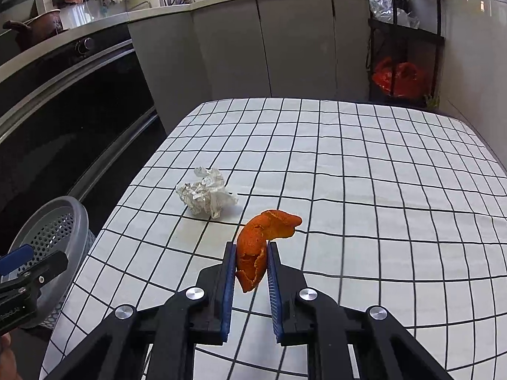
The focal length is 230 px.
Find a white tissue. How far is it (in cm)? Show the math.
Location: (206, 195)
Edges: (188, 206), (224, 179)
Span in pixels = √((224 - 188)² + (206 - 179)²) = 45 px
Physical span ≈ 5.4 cm
Distance from the camera = focal length · physical span / span in pixels = 230 · 5.4 / 45 = 27.6 cm
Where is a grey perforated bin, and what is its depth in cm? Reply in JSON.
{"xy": [58, 225], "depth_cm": 36.6}
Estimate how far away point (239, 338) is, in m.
0.169
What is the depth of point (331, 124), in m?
0.378
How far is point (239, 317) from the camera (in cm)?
18.4
